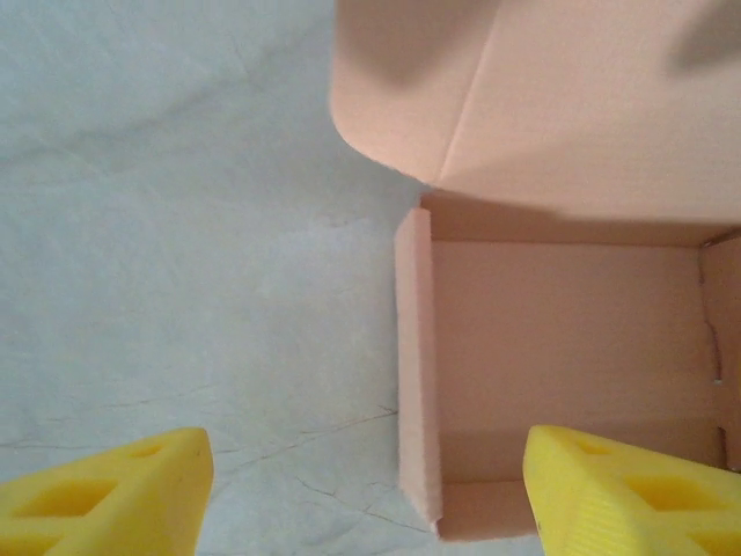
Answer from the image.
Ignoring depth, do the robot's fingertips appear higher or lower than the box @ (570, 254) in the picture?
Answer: lower
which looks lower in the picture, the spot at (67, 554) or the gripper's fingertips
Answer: the spot at (67, 554)
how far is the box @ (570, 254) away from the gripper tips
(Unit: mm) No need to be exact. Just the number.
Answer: 150
